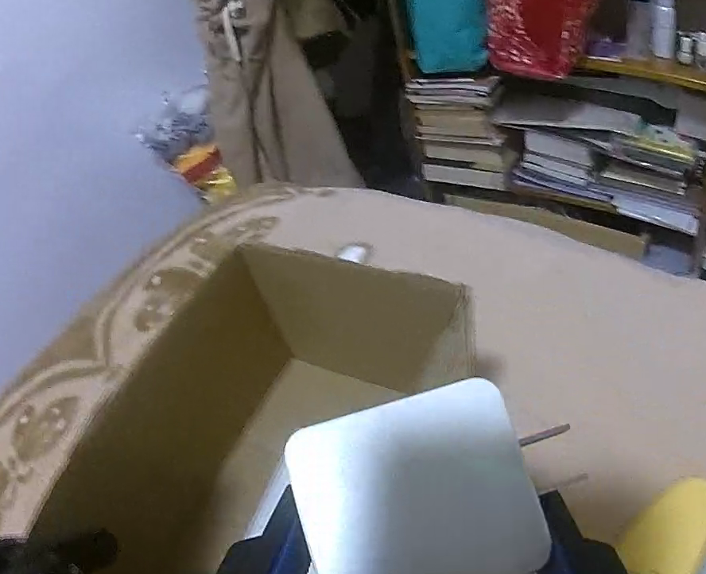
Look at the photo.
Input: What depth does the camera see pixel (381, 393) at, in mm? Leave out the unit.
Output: 311
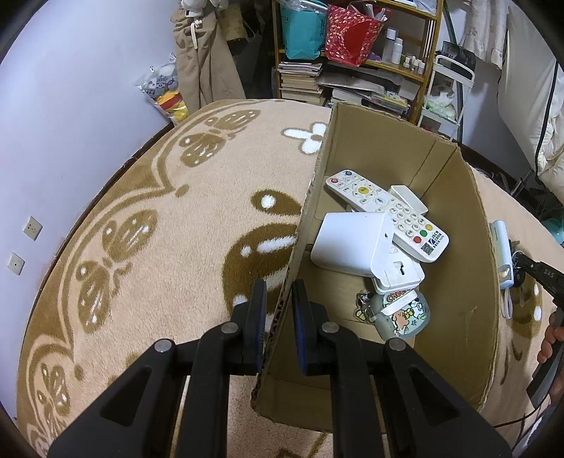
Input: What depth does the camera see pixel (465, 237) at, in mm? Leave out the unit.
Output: 133
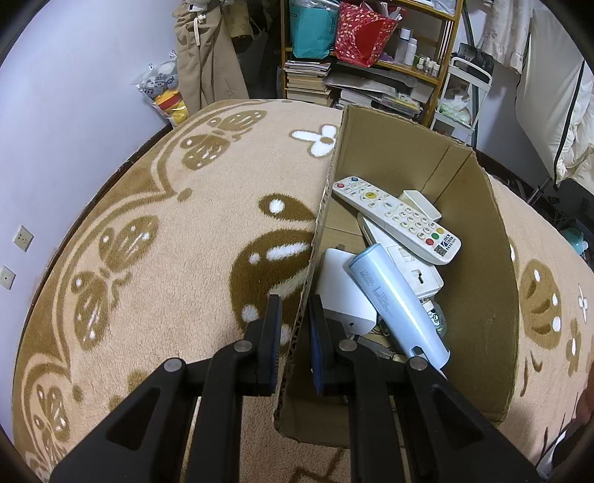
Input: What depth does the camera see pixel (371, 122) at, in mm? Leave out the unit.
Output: 189
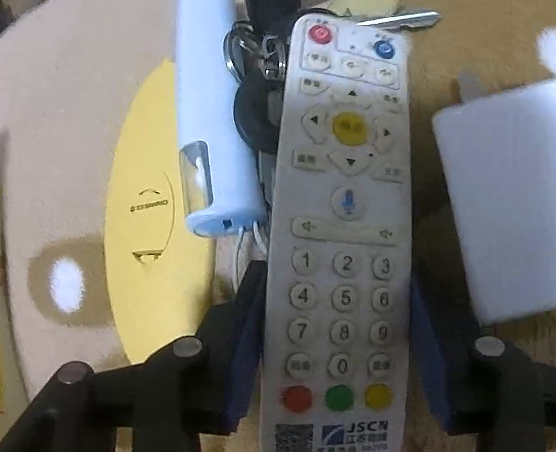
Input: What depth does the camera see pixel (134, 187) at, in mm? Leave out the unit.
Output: 162
